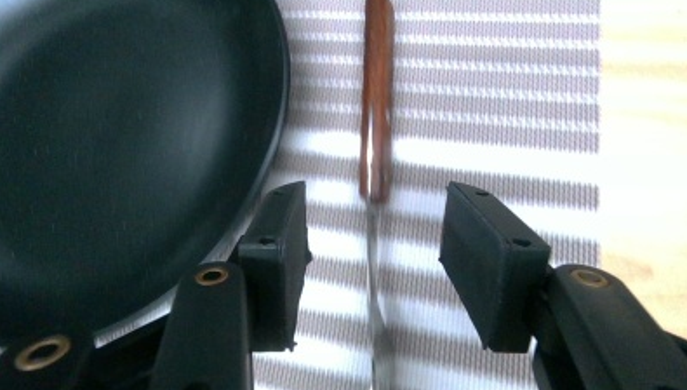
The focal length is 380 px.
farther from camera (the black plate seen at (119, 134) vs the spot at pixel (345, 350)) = the black plate seen at (119, 134)
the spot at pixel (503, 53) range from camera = 0.17 meters
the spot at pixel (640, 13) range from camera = 0.16 meters
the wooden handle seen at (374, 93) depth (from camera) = 0.17 meters
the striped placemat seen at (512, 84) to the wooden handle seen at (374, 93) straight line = 0.06 meters
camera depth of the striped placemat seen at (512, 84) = 0.17 meters
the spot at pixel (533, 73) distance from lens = 0.17 meters
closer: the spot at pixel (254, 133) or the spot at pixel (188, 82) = the spot at pixel (254, 133)
